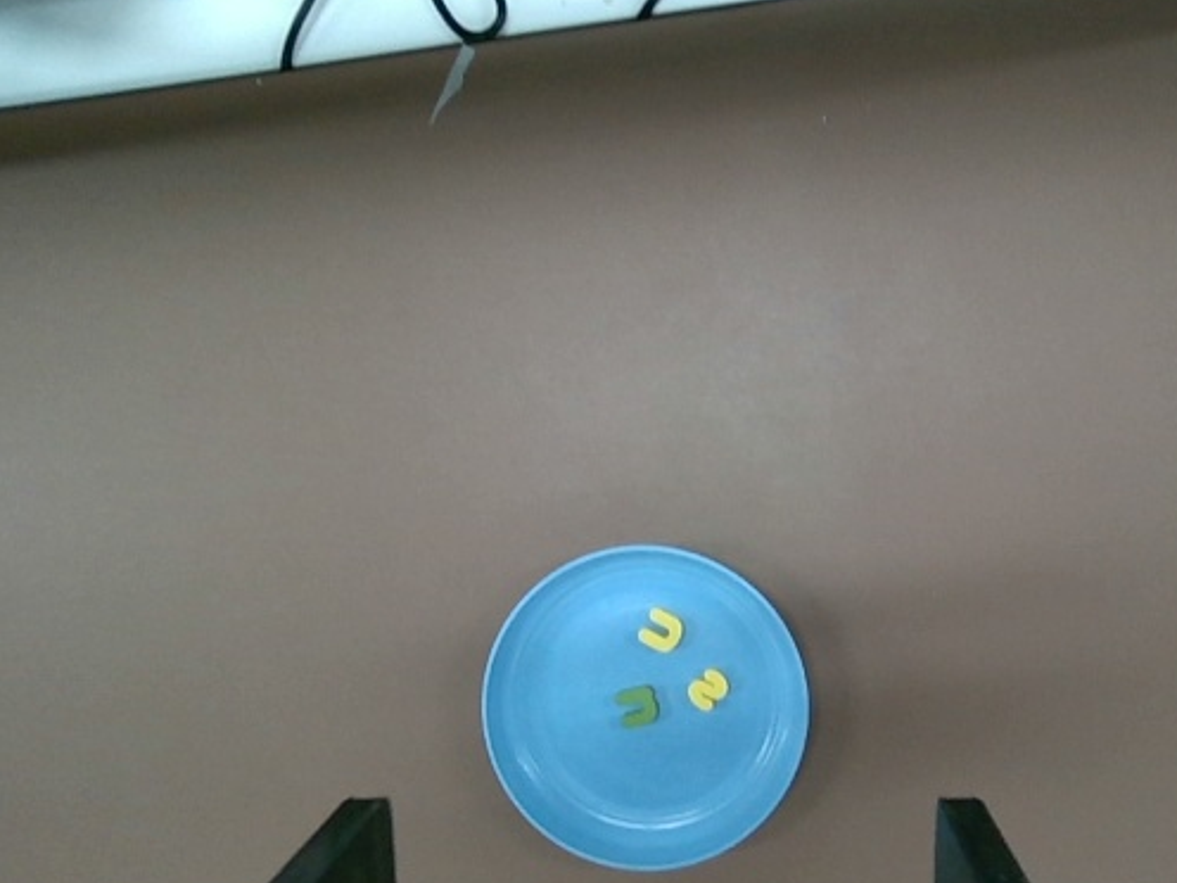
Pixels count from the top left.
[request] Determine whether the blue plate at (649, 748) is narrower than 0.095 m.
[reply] No.
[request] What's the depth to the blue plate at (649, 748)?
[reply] 570 mm.
